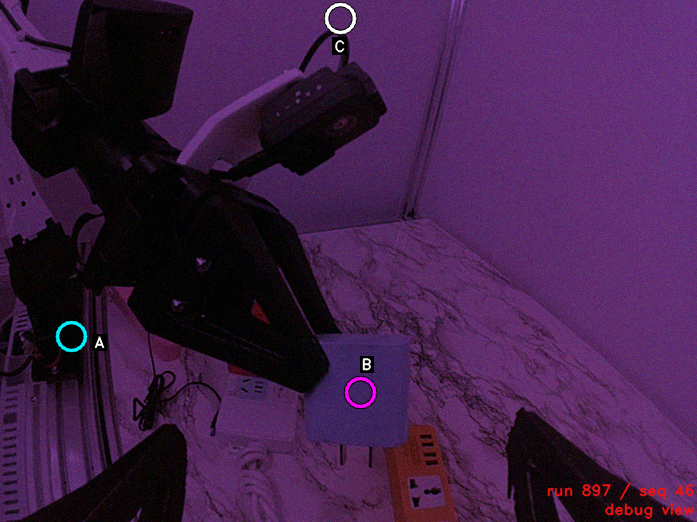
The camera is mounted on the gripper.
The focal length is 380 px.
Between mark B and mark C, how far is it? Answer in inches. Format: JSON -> {"result_in": 26.9}
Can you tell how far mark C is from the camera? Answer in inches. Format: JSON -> {"result_in": 23.8}
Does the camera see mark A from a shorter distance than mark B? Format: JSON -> {"result": false}
